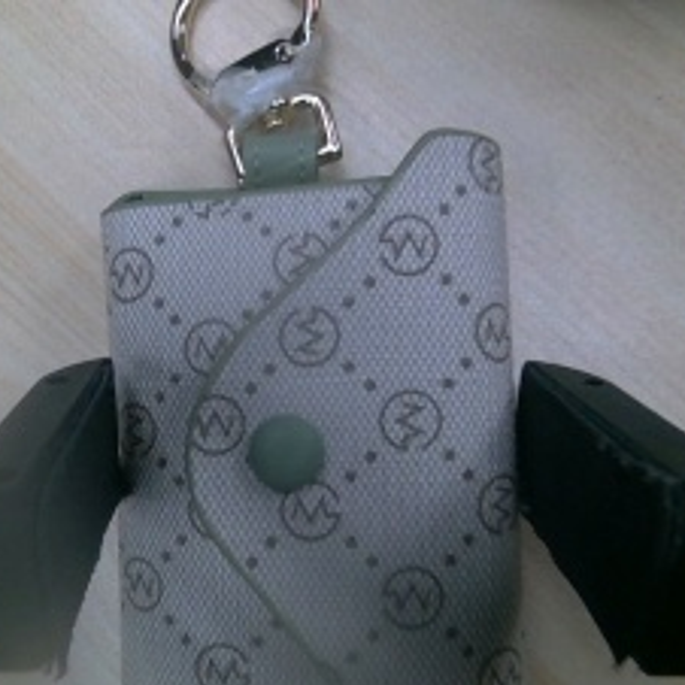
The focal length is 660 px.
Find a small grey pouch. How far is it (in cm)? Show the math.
Location: (313, 340)
Edge pixels: (122, 444), (510, 427)
Size in the image = sqrt((510 - 122)^2 + (444 - 427)^2) = 388 px
Physical size: about 5.6 cm
Distance = focal length * physical size / size in the image = 660 * 5.6 / 388 = 9.5 cm
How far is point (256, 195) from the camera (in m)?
0.10
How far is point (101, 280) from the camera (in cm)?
12.5
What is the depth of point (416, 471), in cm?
9.1
